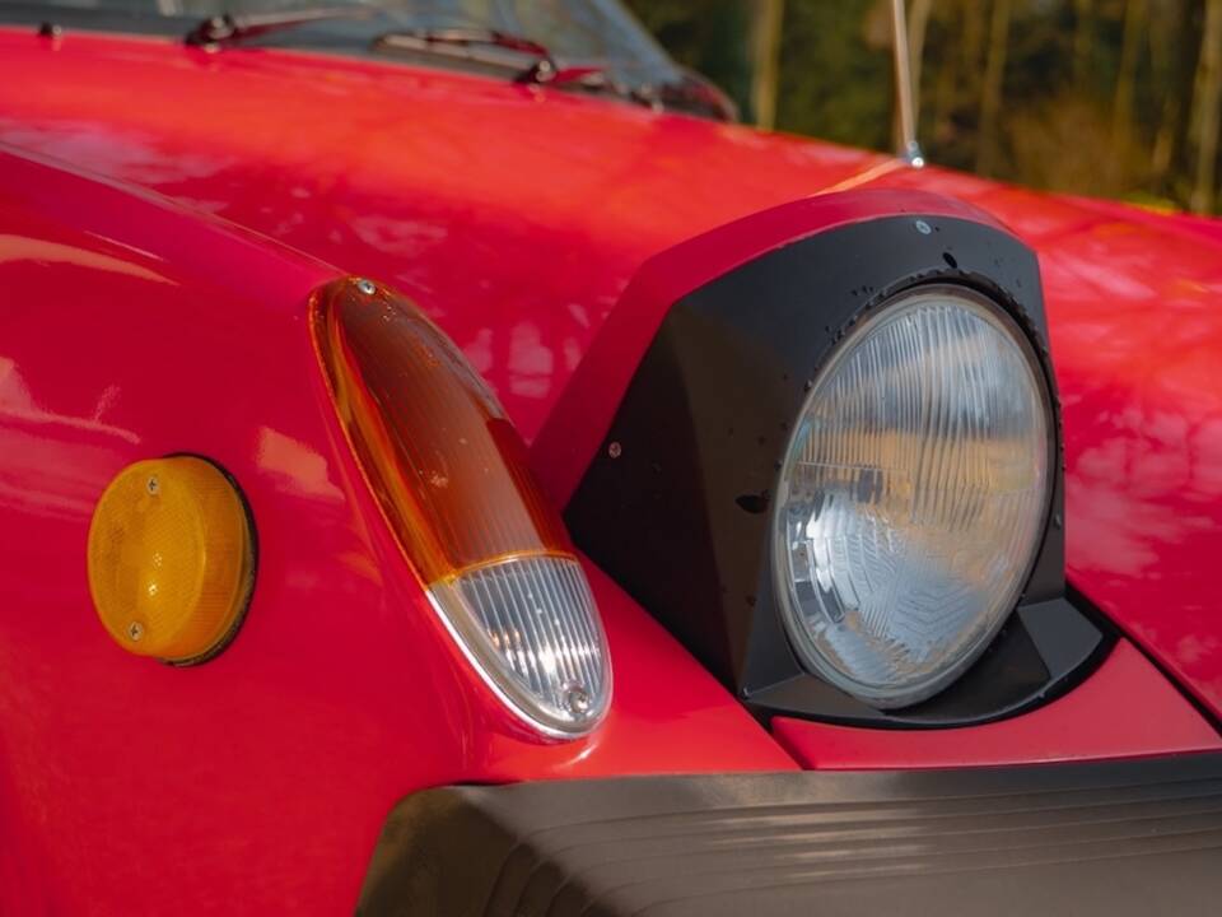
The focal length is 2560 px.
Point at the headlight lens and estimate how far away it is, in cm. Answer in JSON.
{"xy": [914, 497], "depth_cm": 107.7}
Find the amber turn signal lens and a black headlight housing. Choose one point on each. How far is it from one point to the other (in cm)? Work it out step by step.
Amber turn signal lens: at (463, 504), depth: about 100.6 cm
Black headlight housing: at (735, 459), depth: about 105.0 cm
Gap across the image: about 11.0 cm
Depth gap = 105.0 - 100.6 = 4.4 cm
Distance = sqrt(gap across the image^2 + depth gap^2) = sqrt(11.0^2 + 4.4^2) = 11.8 cm
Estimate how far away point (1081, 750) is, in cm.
110.9
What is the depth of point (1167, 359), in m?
1.326
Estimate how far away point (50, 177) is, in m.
1.098
